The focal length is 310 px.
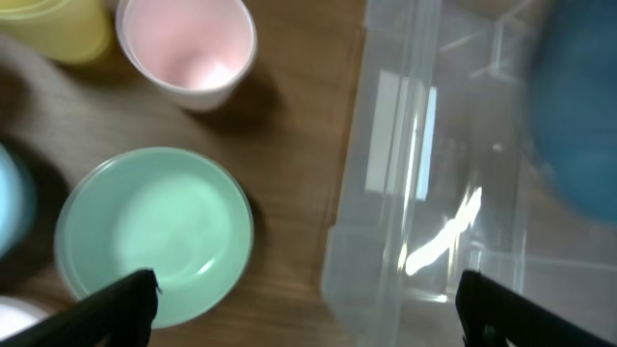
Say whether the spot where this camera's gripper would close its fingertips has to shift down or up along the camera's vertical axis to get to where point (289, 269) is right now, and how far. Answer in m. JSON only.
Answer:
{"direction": "down", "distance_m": 0.051}

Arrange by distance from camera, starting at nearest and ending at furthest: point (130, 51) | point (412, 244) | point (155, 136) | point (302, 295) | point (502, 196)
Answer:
point (130, 51) < point (155, 136) < point (302, 295) < point (412, 244) < point (502, 196)

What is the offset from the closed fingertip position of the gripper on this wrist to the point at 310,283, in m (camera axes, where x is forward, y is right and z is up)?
(0.190, 0.002, -0.066)

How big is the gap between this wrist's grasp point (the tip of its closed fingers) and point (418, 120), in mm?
117

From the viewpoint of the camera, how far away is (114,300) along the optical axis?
0.075 meters

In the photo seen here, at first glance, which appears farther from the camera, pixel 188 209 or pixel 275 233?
pixel 275 233

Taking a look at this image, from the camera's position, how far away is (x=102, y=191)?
21.7cm

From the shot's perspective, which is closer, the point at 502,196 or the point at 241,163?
the point at 241,163

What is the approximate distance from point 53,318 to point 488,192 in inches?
15.10

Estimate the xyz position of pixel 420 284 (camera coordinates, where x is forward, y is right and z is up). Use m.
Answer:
(0.318, 0.113, -0.113)

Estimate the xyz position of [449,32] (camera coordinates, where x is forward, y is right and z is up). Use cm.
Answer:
(35.0, 15.8, 16.0)

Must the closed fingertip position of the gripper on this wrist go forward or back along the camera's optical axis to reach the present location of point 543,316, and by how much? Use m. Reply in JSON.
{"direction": "back", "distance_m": 0.030}

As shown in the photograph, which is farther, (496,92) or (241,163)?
(496,92)

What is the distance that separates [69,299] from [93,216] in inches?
2.73

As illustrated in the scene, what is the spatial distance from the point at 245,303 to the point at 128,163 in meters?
0.147

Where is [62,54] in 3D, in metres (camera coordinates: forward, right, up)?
(0.221, -0.177, 0.086)

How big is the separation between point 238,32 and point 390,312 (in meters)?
0.202

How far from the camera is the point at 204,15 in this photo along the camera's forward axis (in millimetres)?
224

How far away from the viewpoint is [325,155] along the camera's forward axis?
29.8cm

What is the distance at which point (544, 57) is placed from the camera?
1.210 ft

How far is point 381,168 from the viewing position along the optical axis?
31.4 centimetres

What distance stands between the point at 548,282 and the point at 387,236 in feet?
1.077

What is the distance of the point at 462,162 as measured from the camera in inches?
13.51

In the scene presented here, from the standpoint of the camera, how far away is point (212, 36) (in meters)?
0.245

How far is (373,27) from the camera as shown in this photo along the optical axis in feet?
1.047

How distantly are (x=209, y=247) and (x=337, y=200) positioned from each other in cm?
12.2

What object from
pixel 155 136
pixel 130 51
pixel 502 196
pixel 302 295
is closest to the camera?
pixel 130 51
